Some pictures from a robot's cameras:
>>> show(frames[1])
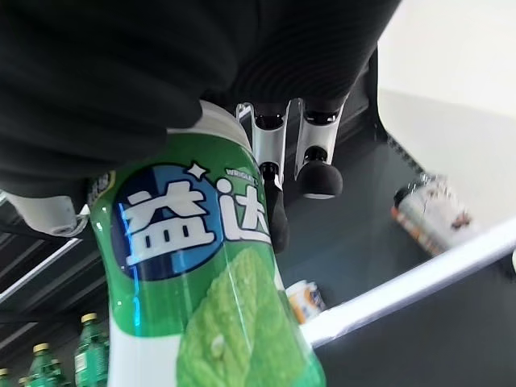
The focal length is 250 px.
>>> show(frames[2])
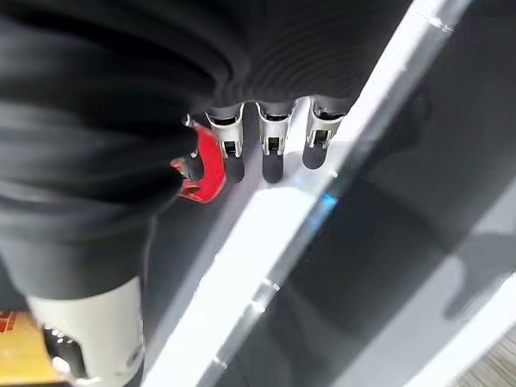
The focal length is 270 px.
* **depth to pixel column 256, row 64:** 6 centimetres
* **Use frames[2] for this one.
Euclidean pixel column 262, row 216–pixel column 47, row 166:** 11 centimetres
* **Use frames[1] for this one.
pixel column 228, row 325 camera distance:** 7 centimetres
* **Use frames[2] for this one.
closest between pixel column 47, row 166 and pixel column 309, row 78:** pixel column 47, row 166
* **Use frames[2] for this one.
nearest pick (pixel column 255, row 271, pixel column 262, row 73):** pixel column 262, row 73
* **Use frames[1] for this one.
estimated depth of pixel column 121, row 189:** 8 centimetres
